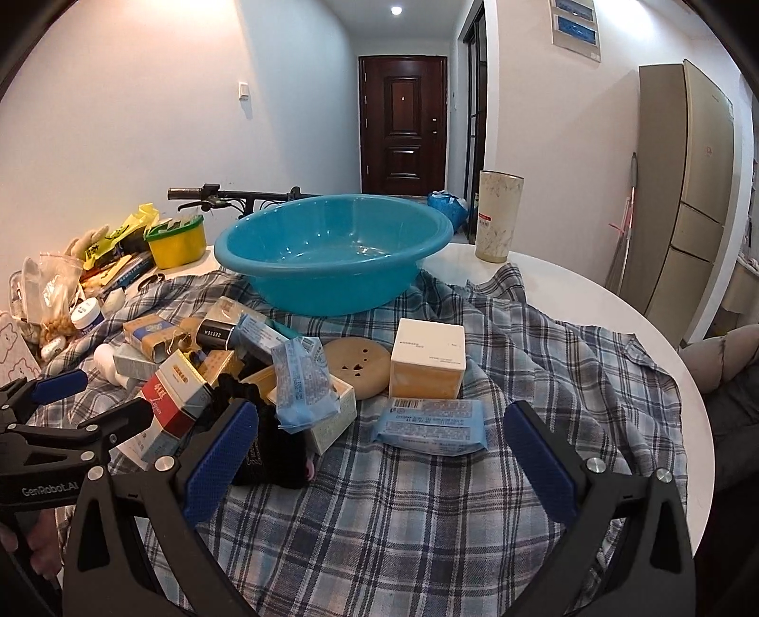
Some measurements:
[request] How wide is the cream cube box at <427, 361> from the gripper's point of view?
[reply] about 2.4 in
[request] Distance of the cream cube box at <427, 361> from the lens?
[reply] about 8.7 in
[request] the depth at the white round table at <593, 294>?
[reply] about 16.8 in
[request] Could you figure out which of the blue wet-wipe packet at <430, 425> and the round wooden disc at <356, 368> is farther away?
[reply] the round wooden disc
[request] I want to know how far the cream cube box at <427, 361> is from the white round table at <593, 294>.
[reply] about 16.4 in
